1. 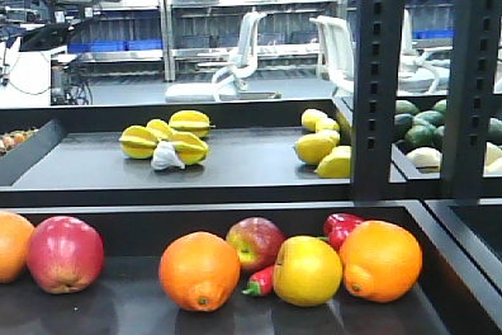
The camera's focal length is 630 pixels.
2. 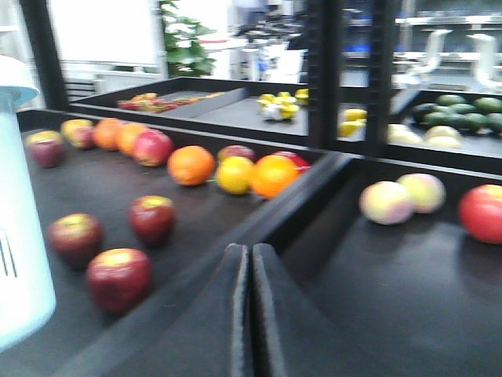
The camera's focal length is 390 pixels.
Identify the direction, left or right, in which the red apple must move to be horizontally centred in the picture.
Right
